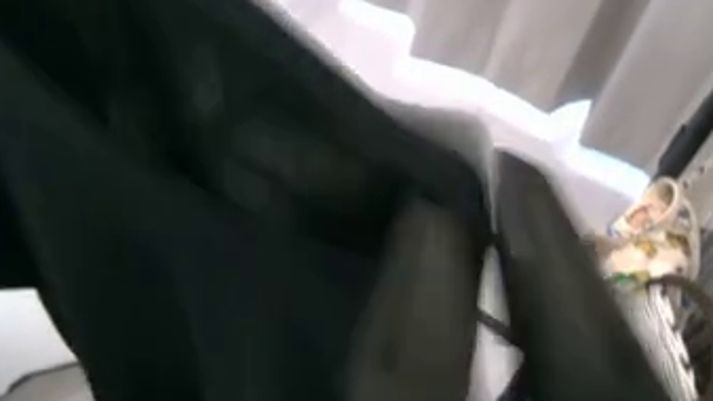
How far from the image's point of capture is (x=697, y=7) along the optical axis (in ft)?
3.414

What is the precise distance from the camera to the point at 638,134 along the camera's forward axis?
4.129 feet

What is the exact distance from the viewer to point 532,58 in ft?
4.314

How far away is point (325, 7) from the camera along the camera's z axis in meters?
1.508

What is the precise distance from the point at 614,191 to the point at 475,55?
395 millimetres

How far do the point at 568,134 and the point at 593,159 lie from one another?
0.075 m

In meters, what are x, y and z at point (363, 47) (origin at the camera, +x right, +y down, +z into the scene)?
(0.018, -0.327, 1.454)

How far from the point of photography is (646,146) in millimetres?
1265

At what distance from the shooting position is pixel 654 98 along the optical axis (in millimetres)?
1187

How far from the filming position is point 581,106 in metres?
1.354

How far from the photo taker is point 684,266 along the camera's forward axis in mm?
658

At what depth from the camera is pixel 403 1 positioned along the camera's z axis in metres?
1.445

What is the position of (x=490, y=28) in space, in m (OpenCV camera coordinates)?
(0.269, -0.345, 1.341)

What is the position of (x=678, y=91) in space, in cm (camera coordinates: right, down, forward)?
(57.0, -19.3, 115.3)
